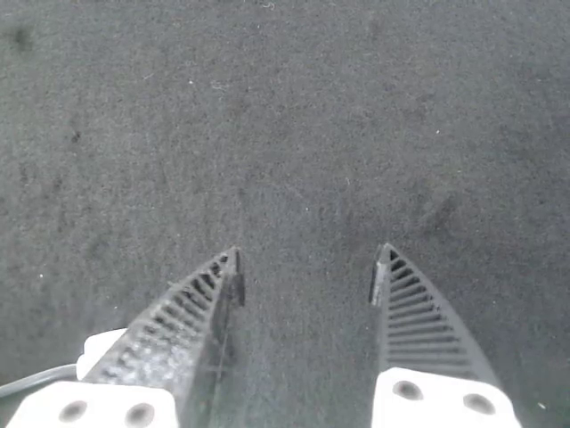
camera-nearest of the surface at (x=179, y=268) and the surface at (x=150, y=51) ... the surface at (x=179, y=268)
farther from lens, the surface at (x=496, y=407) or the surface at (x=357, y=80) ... the surface at (x=357, y=80)
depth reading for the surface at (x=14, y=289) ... 191 mm
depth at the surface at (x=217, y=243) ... 183 mm
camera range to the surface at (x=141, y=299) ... 182 mm
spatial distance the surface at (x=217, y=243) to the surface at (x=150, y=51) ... 111 mm
